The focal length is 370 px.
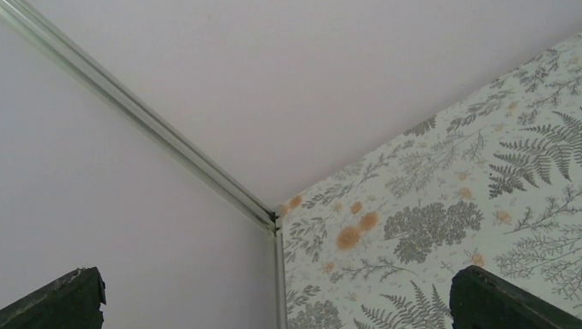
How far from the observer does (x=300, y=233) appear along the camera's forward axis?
647 mm

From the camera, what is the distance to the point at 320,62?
0.56m

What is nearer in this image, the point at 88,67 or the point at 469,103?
the point at 88,67

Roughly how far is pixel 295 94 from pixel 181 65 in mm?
183

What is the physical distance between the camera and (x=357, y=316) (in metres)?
0.49

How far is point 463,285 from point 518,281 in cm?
37.5

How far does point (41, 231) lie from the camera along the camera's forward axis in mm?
363

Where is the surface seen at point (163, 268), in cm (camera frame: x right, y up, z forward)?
(-16.7, -13.5, 47.4)

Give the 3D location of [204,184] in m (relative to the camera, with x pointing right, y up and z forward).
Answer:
(-0.154, -0.035, 0.646)

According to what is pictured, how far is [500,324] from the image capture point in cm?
7.7

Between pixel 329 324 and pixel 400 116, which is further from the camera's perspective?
pixel 400 116

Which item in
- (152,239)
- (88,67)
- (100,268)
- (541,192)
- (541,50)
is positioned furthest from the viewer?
(541,50)

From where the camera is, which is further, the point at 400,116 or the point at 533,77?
the point at 400,116

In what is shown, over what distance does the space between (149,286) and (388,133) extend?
45.1 cm

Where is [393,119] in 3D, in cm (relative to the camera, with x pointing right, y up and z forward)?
(17.2, 7.6, 63.5)

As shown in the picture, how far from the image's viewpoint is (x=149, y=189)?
52.5 cm

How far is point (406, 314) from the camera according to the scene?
1.467 feet

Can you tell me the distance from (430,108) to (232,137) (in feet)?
1.11

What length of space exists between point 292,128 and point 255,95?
91 millimetres

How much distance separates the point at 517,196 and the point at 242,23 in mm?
417

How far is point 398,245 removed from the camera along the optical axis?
1.682 feet

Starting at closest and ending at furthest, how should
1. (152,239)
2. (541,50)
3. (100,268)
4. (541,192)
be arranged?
(100,268) → (541,192) → (152,239) → (541,50)

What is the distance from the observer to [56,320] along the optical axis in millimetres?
73
